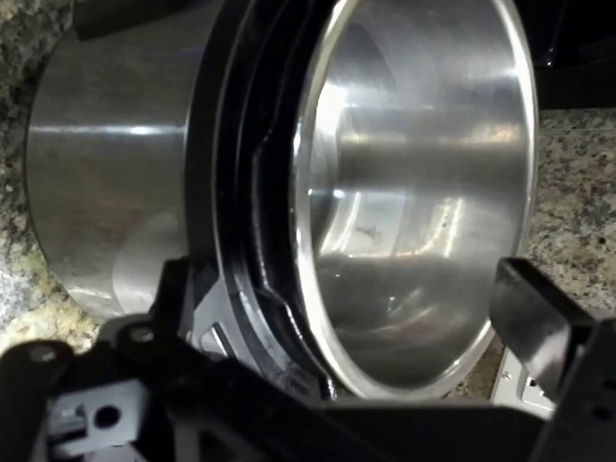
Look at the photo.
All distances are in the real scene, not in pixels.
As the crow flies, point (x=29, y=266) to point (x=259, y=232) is 199 mm.
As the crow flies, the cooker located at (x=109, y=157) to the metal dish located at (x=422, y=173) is 193 mm.
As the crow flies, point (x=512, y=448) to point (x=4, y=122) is 303 mm.
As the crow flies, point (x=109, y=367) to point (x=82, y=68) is 181 mm.
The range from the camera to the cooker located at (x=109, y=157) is 227 mm.
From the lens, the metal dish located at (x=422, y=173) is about 347 mm away.
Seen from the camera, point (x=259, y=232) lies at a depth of 186 mm.
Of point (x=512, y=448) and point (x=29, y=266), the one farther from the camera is point (x=29, y=266).
